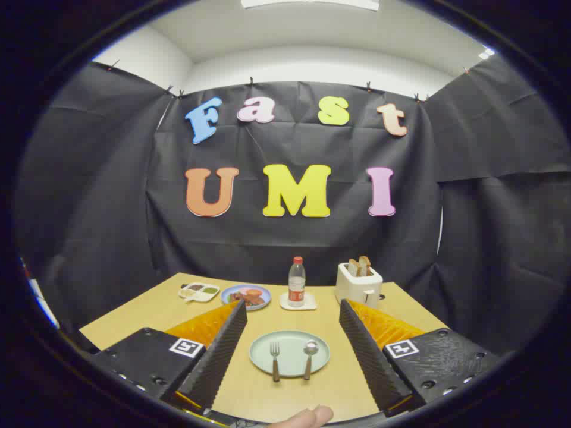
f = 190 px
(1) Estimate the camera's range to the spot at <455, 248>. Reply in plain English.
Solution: Roughly 70.9 centimetres.
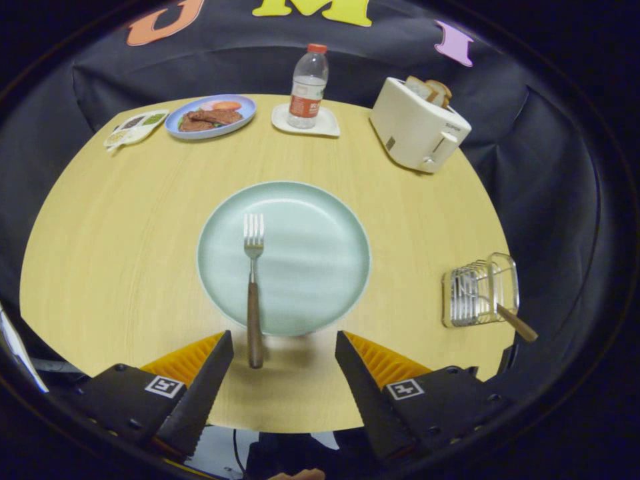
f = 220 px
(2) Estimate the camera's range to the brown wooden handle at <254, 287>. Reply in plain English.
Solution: Roughly 20.8 centimetres.
